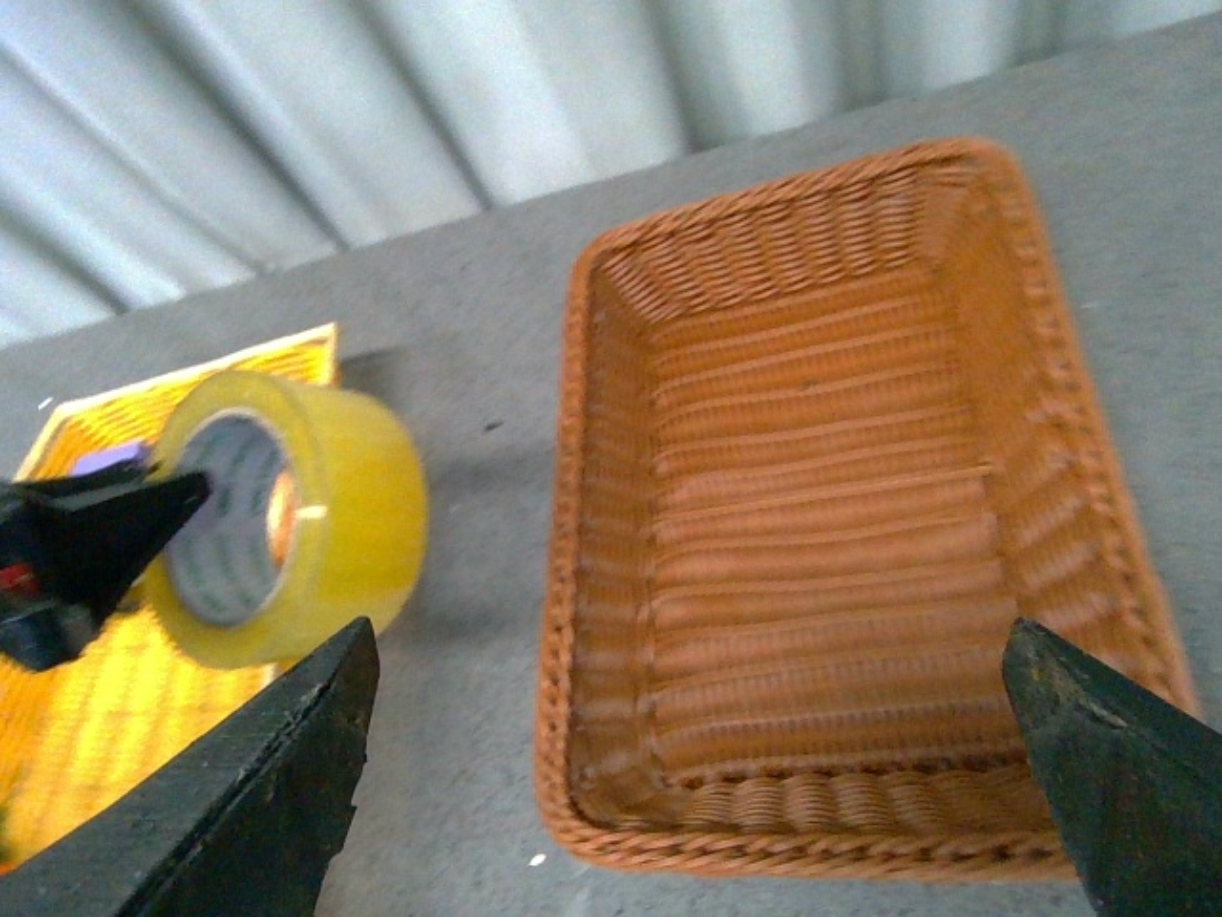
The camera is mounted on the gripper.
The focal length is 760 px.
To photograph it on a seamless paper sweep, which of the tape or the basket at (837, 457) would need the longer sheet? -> the basket
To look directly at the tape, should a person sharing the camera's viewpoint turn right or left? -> left
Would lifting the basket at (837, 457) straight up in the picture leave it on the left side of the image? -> no
